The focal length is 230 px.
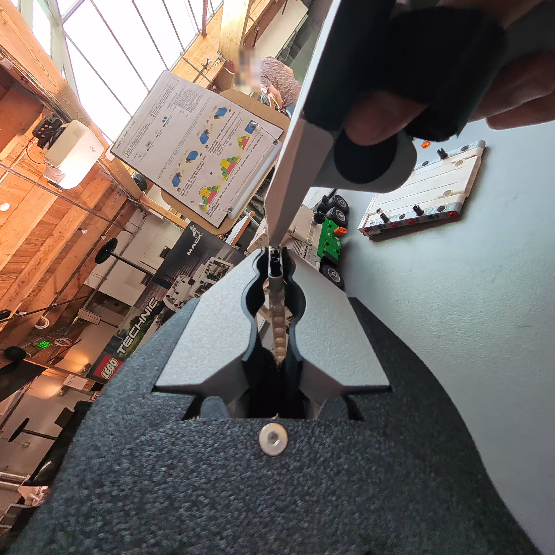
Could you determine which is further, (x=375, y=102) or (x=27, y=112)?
(x=27, y=112)

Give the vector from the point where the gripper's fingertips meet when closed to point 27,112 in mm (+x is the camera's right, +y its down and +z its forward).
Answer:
(-2795, -1839, 2455)

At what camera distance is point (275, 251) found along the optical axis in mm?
128

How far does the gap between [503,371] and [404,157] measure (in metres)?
0.108

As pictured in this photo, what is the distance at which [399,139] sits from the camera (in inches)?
3.78

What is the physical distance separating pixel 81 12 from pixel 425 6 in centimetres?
745.8

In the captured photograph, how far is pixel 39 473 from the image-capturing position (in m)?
1.125

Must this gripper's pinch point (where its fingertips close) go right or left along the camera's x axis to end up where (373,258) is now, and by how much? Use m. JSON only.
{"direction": "right", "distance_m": 0.096}

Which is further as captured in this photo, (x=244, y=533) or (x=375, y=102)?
(x=375, y=102)

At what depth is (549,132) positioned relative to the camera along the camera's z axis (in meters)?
0.152

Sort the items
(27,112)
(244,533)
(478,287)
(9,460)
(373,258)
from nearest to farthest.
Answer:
(244,533), (478,287), (373,258), (27,112), (9,460)

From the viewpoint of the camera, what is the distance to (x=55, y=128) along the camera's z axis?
2.568m

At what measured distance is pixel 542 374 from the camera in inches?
3.86

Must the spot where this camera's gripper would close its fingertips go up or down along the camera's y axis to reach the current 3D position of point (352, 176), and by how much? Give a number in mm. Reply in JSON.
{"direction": "up", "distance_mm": 31}

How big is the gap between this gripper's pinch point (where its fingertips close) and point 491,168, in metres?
0.175

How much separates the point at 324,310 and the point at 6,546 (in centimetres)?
551.1

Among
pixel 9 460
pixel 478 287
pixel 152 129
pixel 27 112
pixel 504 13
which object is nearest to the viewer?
pixel 504 13

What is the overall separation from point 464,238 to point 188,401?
0.630 feet

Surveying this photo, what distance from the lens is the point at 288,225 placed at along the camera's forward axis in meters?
0.119

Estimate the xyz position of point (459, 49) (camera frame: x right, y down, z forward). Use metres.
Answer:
(0.051, -0.064, 0.066)

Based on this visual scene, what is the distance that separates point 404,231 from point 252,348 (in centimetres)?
20.1

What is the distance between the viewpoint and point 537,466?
8.7 centimetres

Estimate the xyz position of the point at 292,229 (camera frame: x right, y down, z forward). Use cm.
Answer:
(1.6, -5.0, 24.0)

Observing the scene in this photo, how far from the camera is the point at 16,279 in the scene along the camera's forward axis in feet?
14.721

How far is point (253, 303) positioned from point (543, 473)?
124mm

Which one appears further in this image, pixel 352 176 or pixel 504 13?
pixel 352 176

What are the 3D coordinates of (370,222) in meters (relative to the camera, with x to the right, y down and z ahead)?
(0.097, -0.057, 0.242)
